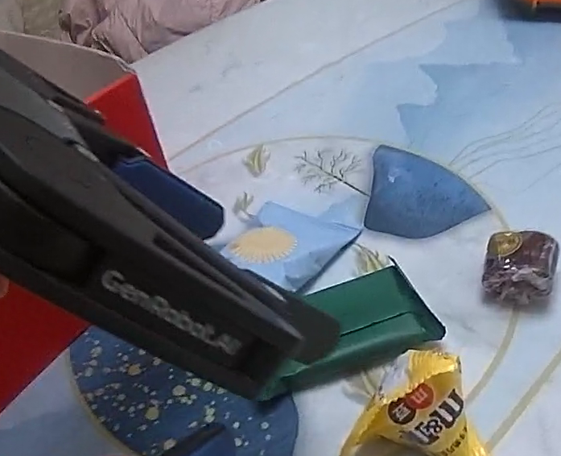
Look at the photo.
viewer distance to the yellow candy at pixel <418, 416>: 8.0 inches
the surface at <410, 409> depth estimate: 8.0 inches
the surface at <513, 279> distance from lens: 10.2 inches
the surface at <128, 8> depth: 41.3 inches
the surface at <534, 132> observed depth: 14.8 inches
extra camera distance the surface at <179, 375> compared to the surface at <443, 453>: 2.6 inches
